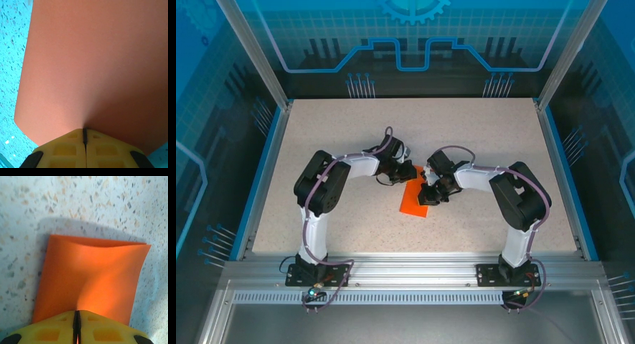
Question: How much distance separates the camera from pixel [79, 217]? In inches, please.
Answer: 3.2 inches, roughly.

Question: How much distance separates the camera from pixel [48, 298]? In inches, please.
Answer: 2.9 inches, roughly.

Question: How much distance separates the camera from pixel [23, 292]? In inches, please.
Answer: 2.7 inches, roughly.

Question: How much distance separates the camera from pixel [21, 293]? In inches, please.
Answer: 2.7 inches, roughly.

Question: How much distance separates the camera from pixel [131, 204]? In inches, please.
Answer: 4.2 inches, roughly.

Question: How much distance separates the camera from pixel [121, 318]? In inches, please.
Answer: 5.2 inches, roughly.

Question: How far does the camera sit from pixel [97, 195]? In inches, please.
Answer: Maybe 3.4 inches.

